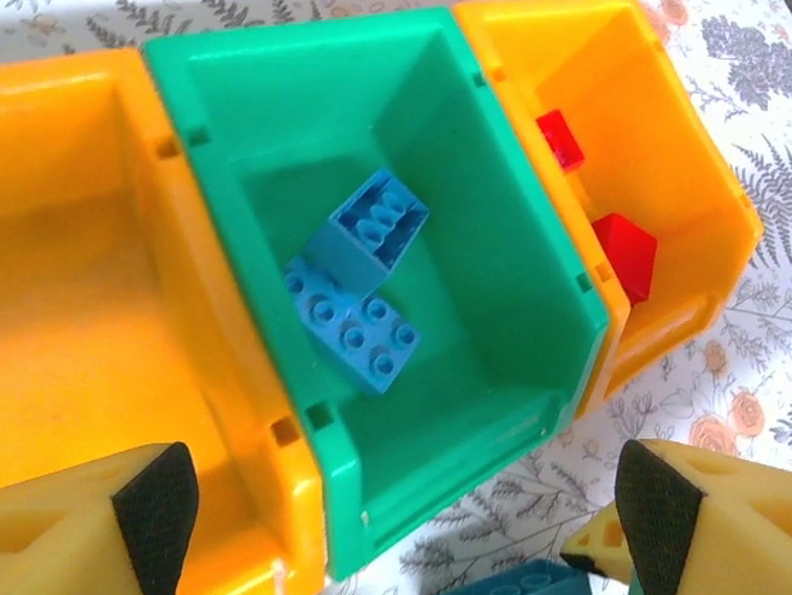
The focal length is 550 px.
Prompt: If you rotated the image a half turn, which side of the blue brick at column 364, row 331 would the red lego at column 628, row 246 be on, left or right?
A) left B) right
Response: A

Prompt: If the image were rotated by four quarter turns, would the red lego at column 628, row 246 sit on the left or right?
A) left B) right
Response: B

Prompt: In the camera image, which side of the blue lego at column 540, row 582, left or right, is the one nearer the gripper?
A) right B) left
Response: B

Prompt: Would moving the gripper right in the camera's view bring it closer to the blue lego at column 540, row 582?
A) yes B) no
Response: A

